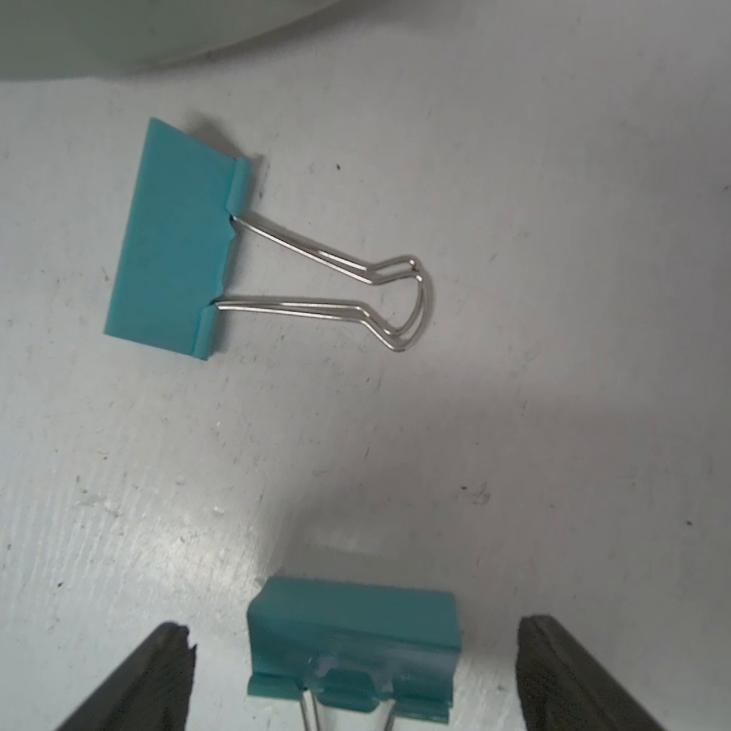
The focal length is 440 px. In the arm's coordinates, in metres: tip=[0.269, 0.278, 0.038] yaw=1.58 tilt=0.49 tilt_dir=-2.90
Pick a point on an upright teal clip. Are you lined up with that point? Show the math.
Upright teal clip: at (351, 647)
Going straight down, the gripper lands at: (340, 628)
Gap right in the image ≈ 0.002 m
Gap up in the image ≈ -0.003 m
Image right, in the arm's axes = (cos(yaw), sin(yaw)) = (cos(1.58), sin(1.58)) = (-0.009, 1.000)
Image up, in the arm's axes = (-sin(yaw), cos(yaw)) = (-1.000, -0.009)
Move = gap right · image right + gap up · image up = 0.002 · (-0.009, 1.000) + (-0.003) · (-1.000, -0.009) = (0.003, 0.002) m
Target = tip + move = (0.269, 0.278) + (0.003, 0.002) = (0.272, 0.280) m
Length of the move = √(0.003² + 0.002²) = 0.004 m
Lined up (within 0.02 m)? 0.004 < 0.02, so yes
